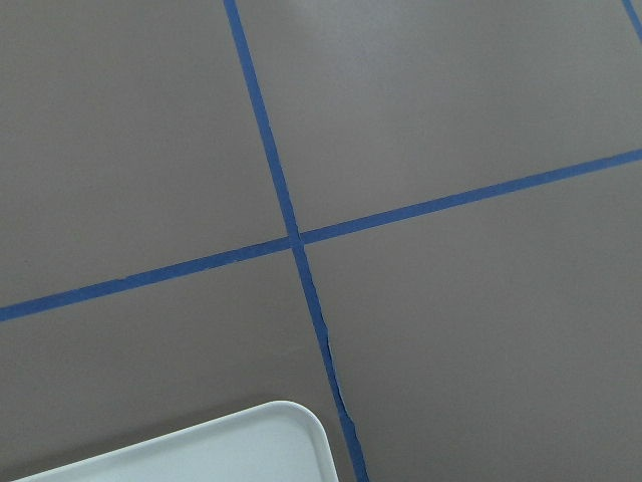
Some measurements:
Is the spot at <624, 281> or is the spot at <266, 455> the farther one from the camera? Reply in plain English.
The spot at <624, 281>, I'd say.
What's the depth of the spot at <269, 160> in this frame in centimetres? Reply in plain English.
That's 38.3 cm.
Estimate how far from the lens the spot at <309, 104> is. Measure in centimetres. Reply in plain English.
The camera is 39.8 cm from the spot at <309, 104>.
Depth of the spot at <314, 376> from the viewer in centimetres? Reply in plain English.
It's roughly 35.4 cm from the lens.
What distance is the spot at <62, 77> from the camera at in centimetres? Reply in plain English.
37.2 cm.
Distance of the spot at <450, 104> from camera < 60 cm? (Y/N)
Y.
